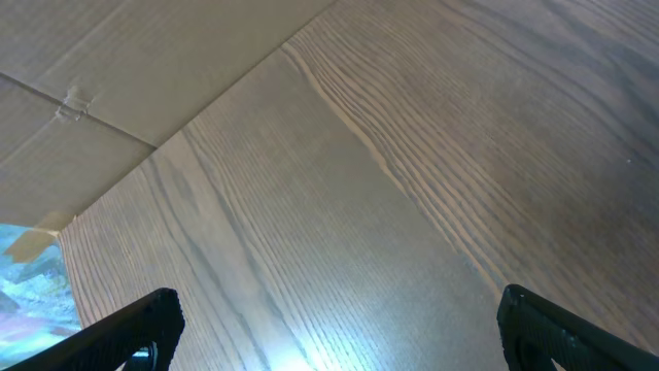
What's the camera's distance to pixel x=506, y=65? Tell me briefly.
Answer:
It's 37.9 cm away.
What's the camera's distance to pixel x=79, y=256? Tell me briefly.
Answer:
It's 49.6 cm away.
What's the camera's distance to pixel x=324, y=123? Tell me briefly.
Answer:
It's 43.0 cm away.
